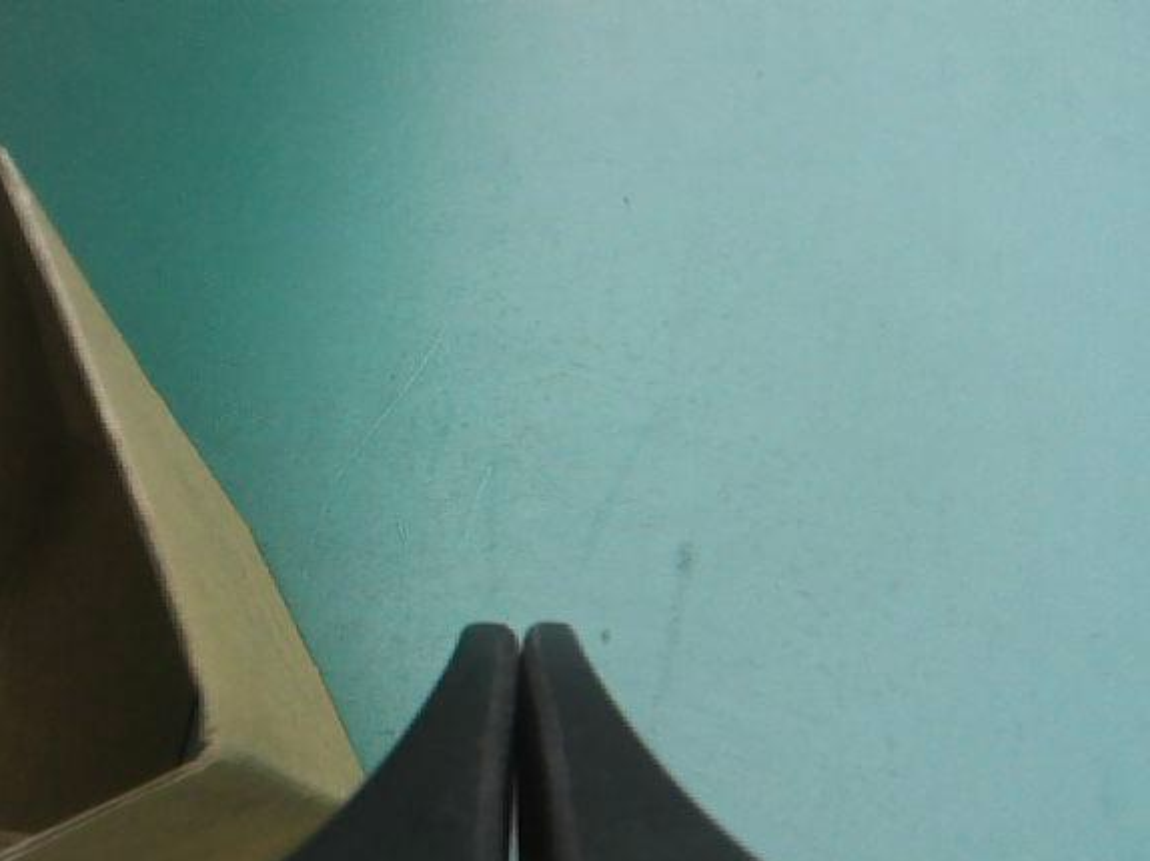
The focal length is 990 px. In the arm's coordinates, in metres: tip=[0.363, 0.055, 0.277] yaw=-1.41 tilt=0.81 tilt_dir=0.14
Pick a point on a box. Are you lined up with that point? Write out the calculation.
Box: at (105, 731)
Where the gripper would land if lowered straight down: (492, 820)
Error right in the image ~ -0.115 m
Error up in the image ~ 0.022 m
Image right, in the arm's axes = (cos(yaw), sin(yaw)) = (cos(-1.41), sin(-1.41)) = (0.160, -0.987)
Image up, in the arm's axes = (-sin(yaw), cos(yaw)) = (0.987, 0.160)
Move = error right * image right + error up * image up = -0.115 * (0.160, -0.987) + 0.022 * (0.987, 0.160) = (0.003, 0.117) m
Target = tip + move = (0.363, 0.055) + (0.003, 0.117) = (0.366, 0.172) m
Length of the move = sqrt(0.003**2 + 0.117**2) = 0.117 m
Lined up (within 0.02 m)? 0.117 >= 0.02, so no
